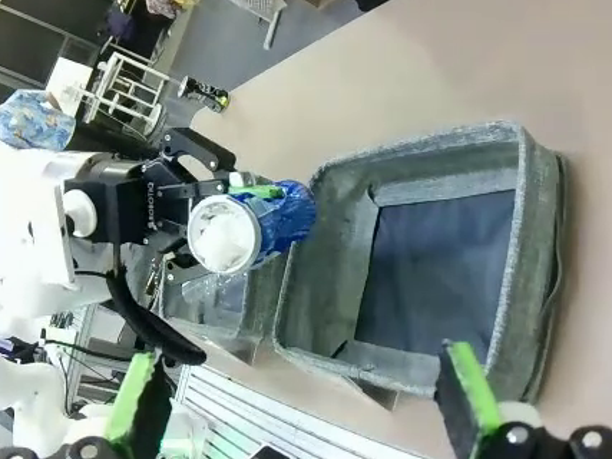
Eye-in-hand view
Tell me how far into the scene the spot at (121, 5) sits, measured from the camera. 5.592 metres
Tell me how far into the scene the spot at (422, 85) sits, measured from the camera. 0.620 metres
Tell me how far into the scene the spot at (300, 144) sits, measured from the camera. 0.824 metres
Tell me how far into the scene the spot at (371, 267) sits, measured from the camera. 0.591 metres
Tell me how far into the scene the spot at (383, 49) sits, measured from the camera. 0.711 metres
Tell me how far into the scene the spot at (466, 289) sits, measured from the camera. 0.475 metres
